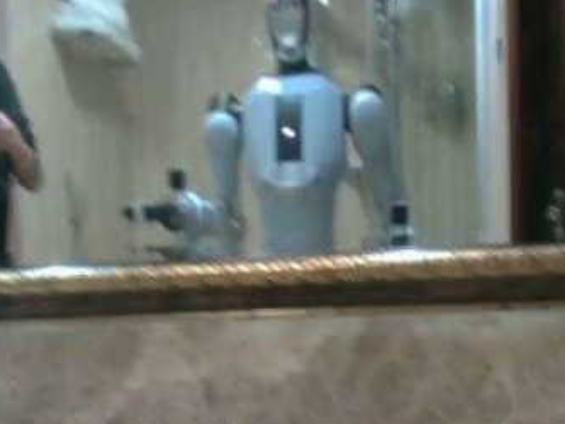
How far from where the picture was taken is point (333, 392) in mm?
650

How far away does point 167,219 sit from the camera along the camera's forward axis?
4.355 ft

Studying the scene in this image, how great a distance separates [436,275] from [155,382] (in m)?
0.36

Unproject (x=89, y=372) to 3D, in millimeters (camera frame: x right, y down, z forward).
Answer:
(-242, 153, 713)

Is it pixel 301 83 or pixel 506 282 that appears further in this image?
pixel 301 83

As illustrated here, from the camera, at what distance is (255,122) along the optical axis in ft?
5.02

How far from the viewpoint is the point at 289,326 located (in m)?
0.66

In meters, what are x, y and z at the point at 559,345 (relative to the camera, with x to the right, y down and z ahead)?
(0.318, 0.114, 0.600)

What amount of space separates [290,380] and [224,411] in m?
0.09

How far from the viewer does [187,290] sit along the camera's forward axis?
0.68m

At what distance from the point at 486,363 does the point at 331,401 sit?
0.607 ft

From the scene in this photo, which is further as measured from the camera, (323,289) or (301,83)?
(301,83)

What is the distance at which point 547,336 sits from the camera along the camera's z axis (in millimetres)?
603

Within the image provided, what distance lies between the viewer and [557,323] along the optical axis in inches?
23.66

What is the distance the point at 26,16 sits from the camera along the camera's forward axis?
96.40 inches

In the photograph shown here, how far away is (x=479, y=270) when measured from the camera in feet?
2.02

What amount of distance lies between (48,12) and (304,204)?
167.4 centimetres

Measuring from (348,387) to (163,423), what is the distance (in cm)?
23.4

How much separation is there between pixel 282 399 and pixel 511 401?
0.27 meters

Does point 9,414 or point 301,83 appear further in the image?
point 301,83

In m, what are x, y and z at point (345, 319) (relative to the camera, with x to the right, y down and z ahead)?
(0.075, 0.096, 0.649)
